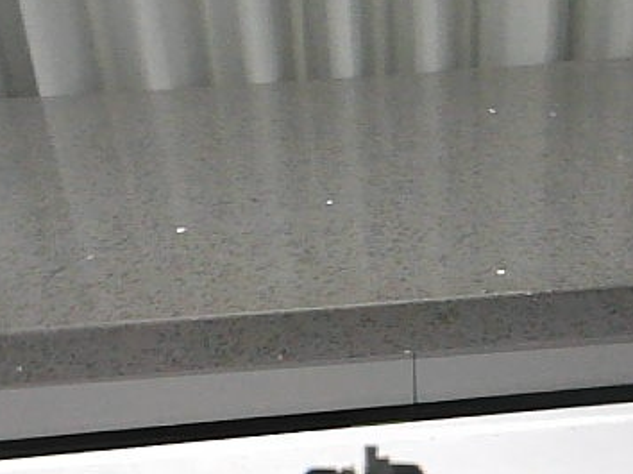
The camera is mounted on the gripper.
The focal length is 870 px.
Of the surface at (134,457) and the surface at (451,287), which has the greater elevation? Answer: The surface at (451,287)
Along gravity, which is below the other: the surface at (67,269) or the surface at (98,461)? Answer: The surface at (98,461)
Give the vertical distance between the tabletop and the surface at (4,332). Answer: 3.7 in
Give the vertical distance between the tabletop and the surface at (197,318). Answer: 3.7 in
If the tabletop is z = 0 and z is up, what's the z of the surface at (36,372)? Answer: 2.5 in
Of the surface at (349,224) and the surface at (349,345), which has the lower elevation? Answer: The surface at (349,345)
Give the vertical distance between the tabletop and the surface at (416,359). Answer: 1.9 in
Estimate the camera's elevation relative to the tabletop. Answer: 14.2 in
